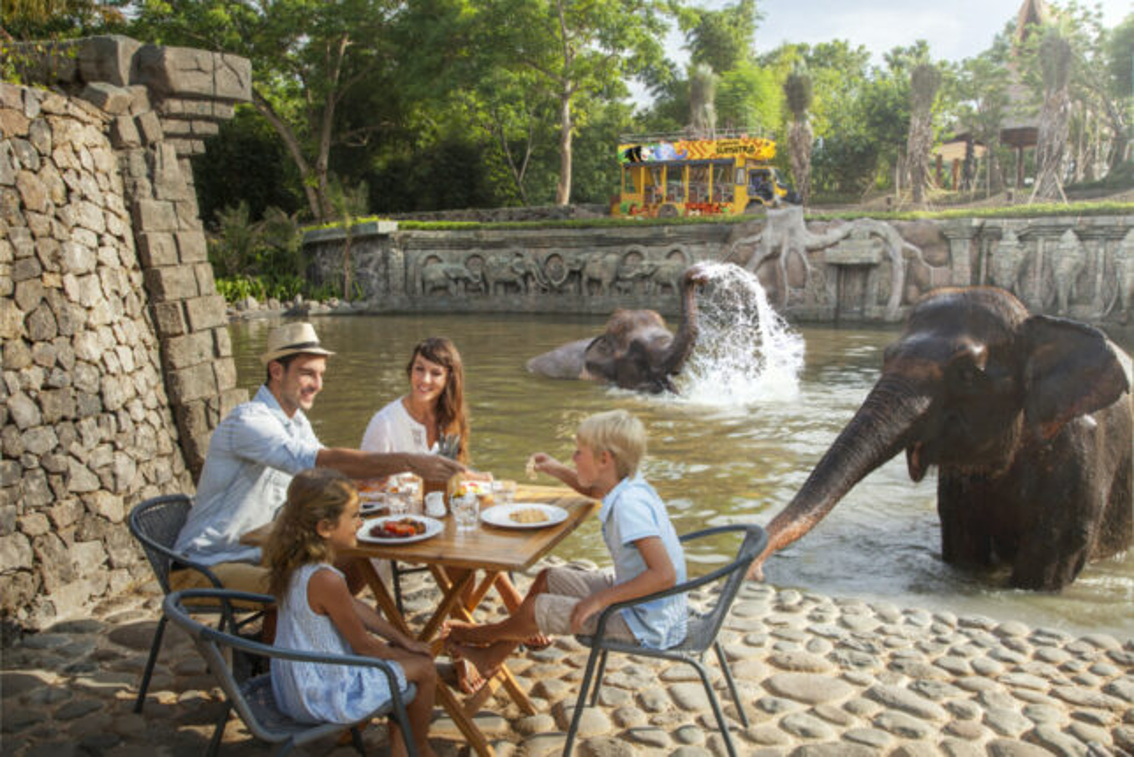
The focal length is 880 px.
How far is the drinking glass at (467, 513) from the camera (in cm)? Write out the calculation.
Edges: (466, 494), (466, 532)
Physical span ≈ 15.1 cm
Apparent span = 532 − 494 = 38 px
Distance = focal length × physical span / apparent span = 880 × 15.1 / 38 = 349.7 cm
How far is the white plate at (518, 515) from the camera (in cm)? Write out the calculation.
Edges: (480, 515), (568, 515)
Physical span ≈ 36.1 cm
Apparent span = 568 − 480 = 88 px
Distance = focal length × physical span / apparent span = 880 × 36.1 / 88 = 361.0 cm
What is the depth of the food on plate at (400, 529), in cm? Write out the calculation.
Edges: (369, 532), (425, 525)
Physical span ≈ 21.4 cm
Apparent span = √((425 − 369)² + (532 − 525)²) = 56 px
Distance = focal length × physical span / apparent span = 880 × 21.4 / 56 = 336.3 cm
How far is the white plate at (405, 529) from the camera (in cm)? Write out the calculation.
Edges: (356, 532), (444, 526)
Physical span ≈ 33.7 cm
Apparent span = √((444 − 356)² + (532 − 526)²) = 88 px
Distance = focal length × physical span / apparent span = 880 × 33.7 / 88 = 337.0 cm
